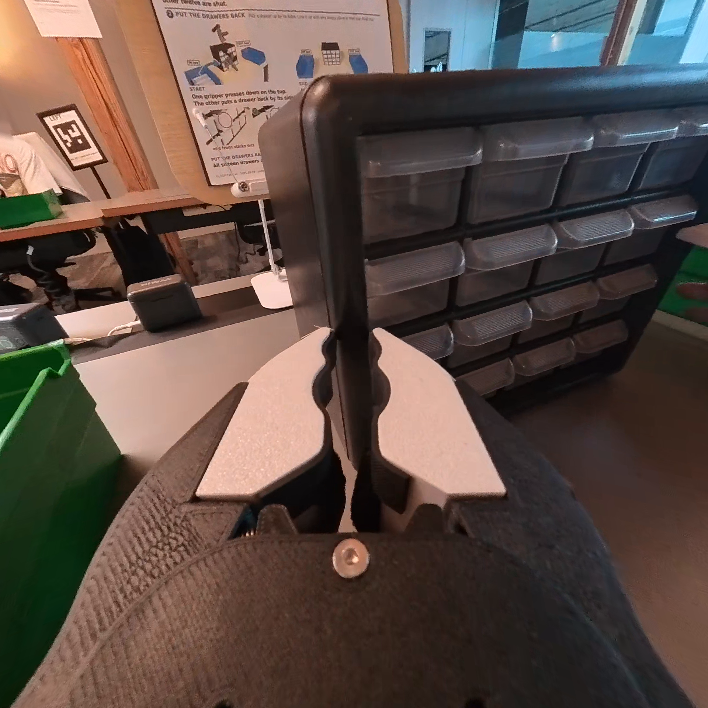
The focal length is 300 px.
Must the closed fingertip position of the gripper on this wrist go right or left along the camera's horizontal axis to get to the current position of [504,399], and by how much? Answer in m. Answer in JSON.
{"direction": "right", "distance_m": 0.122}

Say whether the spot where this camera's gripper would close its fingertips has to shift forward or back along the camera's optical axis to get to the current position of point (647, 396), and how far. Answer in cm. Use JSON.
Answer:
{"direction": "forward", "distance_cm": 11.4}

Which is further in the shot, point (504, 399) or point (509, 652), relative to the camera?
point (504, 399)

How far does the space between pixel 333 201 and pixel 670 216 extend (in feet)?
0.72

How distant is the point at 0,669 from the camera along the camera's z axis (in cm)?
10.9

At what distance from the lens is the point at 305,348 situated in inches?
4.35

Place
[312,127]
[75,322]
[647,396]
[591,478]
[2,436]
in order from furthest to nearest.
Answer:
[75,322]
[647,396]
[591,478]
[2,436]
[312,127]

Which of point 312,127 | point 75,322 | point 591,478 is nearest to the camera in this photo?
point 312,127

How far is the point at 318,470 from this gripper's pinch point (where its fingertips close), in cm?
8.3

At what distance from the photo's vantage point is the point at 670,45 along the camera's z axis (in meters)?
3.84

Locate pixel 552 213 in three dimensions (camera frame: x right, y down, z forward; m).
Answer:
(0.109, -0.077, 0.163)

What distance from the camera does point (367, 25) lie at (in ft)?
1.27

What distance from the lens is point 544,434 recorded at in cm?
23.4

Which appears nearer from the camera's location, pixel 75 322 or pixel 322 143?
pixel 322 143

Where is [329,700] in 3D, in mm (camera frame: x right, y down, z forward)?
(-3, 43, 37)

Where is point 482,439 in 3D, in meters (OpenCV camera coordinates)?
(0.032, 0.022, 0.075)

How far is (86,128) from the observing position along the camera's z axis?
1.91 metres

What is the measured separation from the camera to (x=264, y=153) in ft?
0.55

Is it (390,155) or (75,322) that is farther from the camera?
(75,322)

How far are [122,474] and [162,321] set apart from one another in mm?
246

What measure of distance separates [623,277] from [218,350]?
0.40m

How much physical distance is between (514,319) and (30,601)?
280 mm

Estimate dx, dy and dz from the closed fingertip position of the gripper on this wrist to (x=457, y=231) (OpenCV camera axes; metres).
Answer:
(0.051, -0.051, 0.002)

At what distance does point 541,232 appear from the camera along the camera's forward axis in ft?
0.54

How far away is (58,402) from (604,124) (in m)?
0.32

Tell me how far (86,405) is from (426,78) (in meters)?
0.27

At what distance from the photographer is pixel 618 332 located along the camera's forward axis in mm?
245
